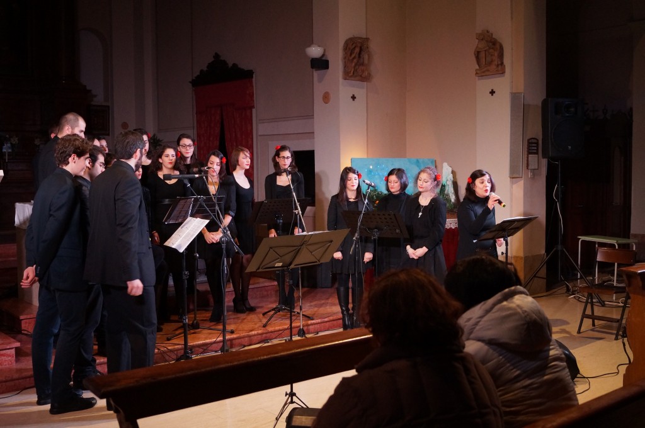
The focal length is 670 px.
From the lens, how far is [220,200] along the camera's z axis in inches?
221

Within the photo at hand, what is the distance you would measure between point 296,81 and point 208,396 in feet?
24.3

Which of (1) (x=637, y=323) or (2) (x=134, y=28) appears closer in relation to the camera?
(1) (x=637, y=323)

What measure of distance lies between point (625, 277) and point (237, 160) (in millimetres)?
3516

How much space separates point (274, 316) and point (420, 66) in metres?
4.19

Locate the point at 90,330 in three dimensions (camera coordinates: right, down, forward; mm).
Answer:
(-1515, 758, 4355)

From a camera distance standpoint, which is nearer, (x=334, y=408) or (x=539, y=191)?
(x=334, y=408)

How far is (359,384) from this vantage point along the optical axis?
161 centimetres

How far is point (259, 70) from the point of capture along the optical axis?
9.81m

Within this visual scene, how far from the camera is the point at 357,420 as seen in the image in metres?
1.57

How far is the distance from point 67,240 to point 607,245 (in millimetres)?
7483

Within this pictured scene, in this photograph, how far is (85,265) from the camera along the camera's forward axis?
4035 mm

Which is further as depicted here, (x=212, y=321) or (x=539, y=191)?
(x=539, y=191)

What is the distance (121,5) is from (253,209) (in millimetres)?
7564

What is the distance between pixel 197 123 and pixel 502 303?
9388 millimetres

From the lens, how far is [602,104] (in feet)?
33.0

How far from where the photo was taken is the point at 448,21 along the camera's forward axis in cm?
846

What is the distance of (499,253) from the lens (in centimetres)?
779

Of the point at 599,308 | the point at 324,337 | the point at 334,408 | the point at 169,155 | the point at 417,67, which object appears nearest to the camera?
the point at 334,408

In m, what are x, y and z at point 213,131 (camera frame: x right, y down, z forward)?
(-1.73, -1.31, 10.55)

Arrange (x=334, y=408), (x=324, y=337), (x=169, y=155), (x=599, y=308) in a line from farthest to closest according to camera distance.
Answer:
(x=599, y=308) → (x=169, y=155) → (x=324, y=337) → (x=334, y=408)

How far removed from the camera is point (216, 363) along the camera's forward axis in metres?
2.22

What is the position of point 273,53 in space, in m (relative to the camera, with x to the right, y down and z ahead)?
(-0.71, -2.30, 9.59)
